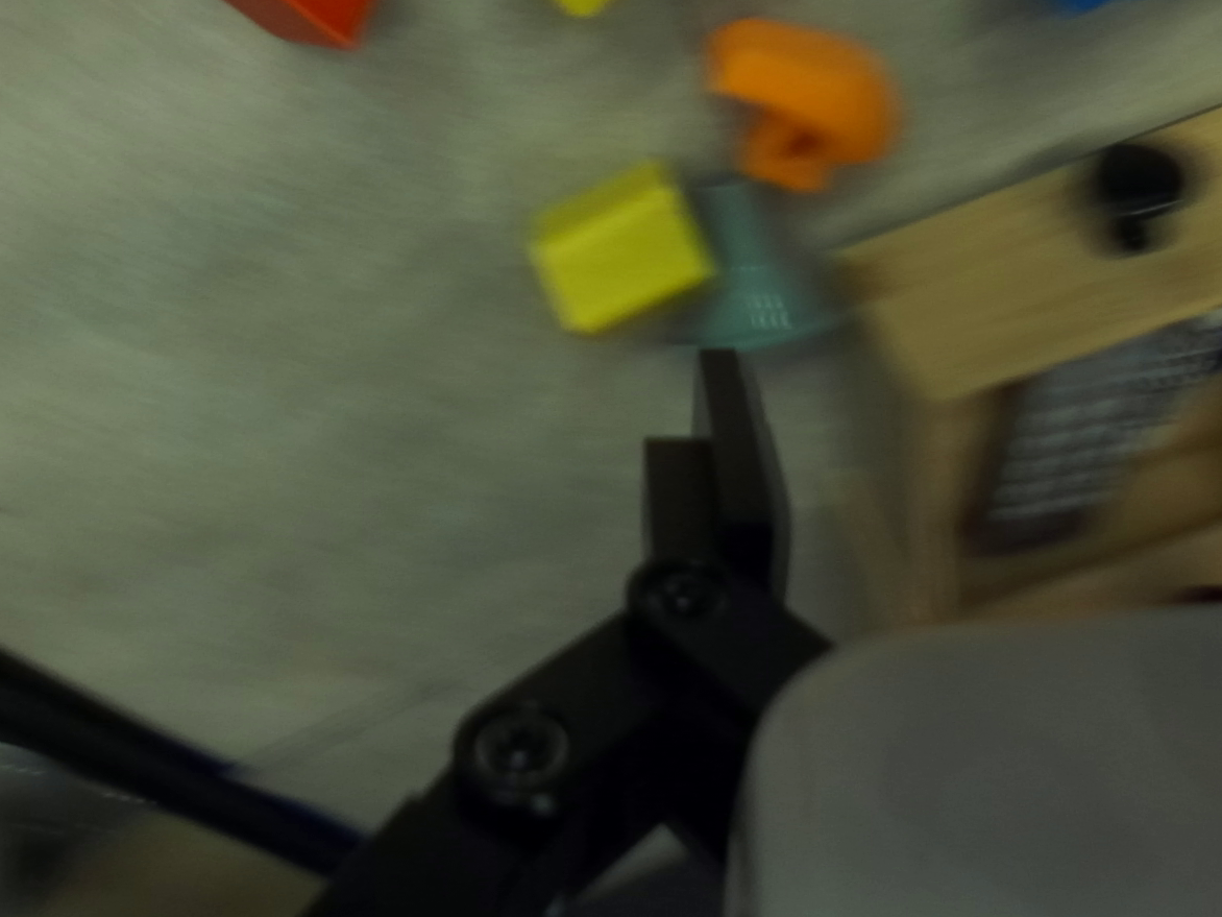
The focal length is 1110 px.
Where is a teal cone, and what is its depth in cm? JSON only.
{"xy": [755, 281], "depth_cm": 31.8}
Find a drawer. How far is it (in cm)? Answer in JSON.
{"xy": [1141, 291], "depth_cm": 30.4}
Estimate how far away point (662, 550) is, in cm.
11.5
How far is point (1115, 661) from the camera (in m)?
0.08
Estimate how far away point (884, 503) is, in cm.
41.9
